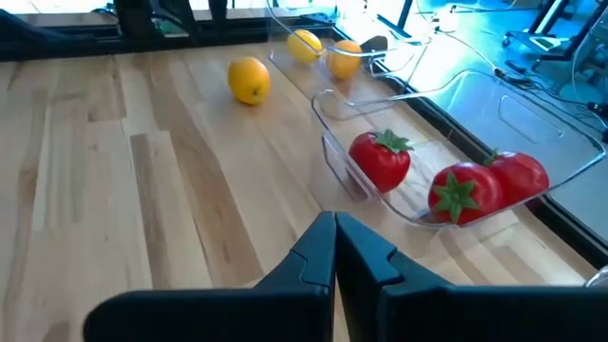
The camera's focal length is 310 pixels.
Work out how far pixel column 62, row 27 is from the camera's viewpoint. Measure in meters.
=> The depth is 0.508 m.
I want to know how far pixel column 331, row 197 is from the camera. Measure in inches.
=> Pixel column 331, row 197 sits about 13.6 in away.
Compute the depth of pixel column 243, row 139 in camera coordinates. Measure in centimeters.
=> It's 39.7 cm away.
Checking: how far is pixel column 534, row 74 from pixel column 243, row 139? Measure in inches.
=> I'd say 137.3 in.
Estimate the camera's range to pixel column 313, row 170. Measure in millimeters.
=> Pixel column 313, row 170 sits about 372 mm away.
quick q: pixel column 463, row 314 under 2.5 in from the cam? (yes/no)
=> Yes
